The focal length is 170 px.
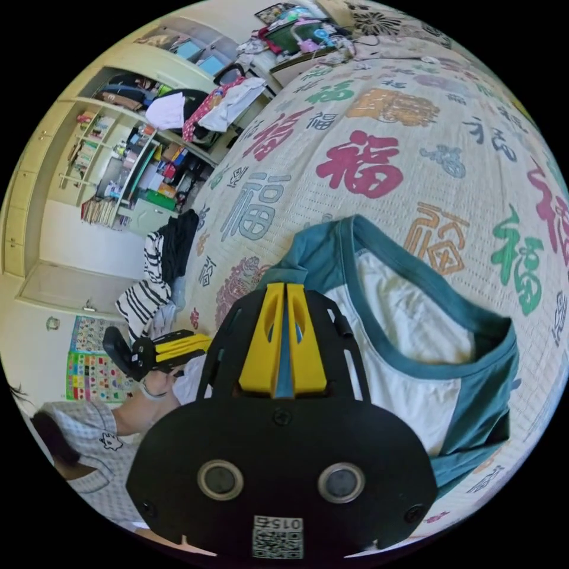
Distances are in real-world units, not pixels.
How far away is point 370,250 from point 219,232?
281mm

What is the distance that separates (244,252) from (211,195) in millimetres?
256

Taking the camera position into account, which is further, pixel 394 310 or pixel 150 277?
pixel 150 277

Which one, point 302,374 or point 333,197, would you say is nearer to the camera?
point 302,374

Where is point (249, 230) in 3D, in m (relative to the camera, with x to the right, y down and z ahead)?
(-0.058, -0.096, 0.259)

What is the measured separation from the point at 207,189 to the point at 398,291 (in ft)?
1.706

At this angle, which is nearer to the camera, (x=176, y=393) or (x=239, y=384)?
(x=239, y=384)

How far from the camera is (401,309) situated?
126 mm

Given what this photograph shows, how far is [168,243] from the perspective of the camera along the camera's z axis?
348 millimetres

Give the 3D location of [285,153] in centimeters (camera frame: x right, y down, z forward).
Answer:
(0.1, -24.5, 24.5)

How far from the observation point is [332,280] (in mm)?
165

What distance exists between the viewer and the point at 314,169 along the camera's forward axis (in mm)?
203

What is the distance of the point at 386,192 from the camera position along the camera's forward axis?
0.476 ft

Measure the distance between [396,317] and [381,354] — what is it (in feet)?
0.115

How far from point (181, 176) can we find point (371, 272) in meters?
2.265

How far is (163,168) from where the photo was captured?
1239mm

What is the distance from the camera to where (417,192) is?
0.409 ft

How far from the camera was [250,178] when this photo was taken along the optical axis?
289 millimetres

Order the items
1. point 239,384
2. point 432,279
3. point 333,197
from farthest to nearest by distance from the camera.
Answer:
point 333,197, point 432,279, point 239,384

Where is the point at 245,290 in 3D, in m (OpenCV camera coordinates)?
(-0.059, 0.001, 0.240)

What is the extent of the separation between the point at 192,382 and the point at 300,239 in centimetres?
36.9

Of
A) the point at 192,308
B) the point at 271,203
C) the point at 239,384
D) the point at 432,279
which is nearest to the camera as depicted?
the point at 239,384

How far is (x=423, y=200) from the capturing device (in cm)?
12.1
